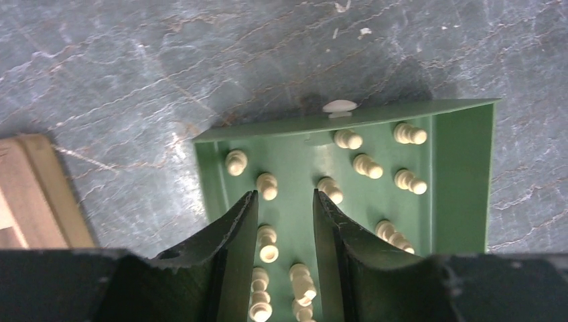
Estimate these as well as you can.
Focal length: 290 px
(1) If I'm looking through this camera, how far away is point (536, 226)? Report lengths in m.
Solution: around 0.278 m
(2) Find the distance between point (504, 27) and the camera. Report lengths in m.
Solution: around 0.231 m
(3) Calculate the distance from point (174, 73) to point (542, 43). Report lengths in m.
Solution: around 0.296 m
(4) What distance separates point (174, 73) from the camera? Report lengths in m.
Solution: around 0.203 m
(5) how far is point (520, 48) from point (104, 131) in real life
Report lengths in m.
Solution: around 0.332 m
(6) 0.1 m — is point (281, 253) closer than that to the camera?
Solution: no
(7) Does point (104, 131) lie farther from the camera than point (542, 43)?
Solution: no
